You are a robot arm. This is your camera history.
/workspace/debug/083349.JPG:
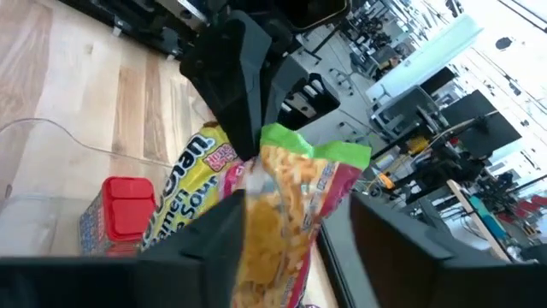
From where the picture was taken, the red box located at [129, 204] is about 0.3 meters away.
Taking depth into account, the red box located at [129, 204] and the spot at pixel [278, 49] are 0.2 meters apart.
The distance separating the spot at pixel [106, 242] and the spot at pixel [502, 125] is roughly 3.5 meters.
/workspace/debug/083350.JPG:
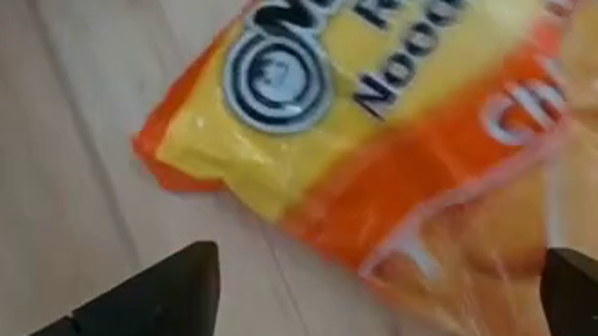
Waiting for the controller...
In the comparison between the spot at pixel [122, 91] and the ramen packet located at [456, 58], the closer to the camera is the ramen packet located at [456, 58].
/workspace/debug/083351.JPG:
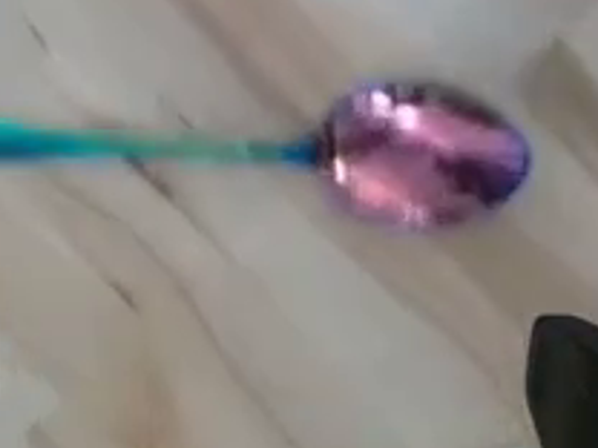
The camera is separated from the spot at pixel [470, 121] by 0.3 meters.
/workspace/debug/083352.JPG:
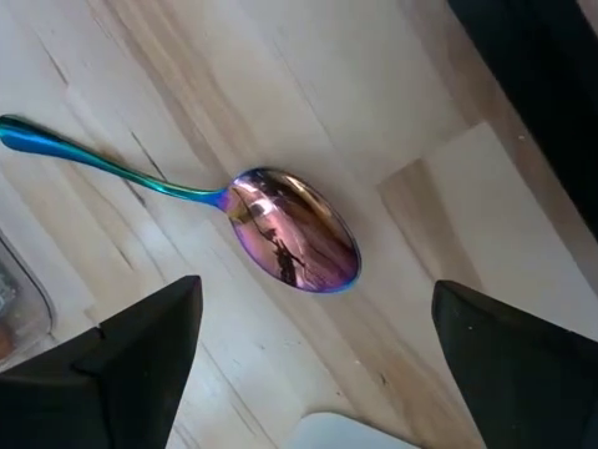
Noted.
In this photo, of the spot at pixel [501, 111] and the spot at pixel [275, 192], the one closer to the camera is the spot at pixel [501, 111].
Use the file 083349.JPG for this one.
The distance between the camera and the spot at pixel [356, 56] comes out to 5.3 meters.
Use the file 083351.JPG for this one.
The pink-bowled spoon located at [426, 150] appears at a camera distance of 0.3 meters.
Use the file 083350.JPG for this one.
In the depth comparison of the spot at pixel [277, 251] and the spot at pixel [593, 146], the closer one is the spot at pixel [593, 146].
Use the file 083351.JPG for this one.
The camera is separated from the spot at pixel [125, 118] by 0.3 meters.
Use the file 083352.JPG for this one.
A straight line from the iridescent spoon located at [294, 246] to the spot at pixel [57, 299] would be 0.2 meters long.
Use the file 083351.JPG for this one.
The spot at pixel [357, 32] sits 0.3 meters from the camera.
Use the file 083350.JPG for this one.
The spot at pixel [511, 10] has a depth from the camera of 0.1 meters.
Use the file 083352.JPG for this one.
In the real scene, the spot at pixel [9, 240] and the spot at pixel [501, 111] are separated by 0.3 meters, point to point.
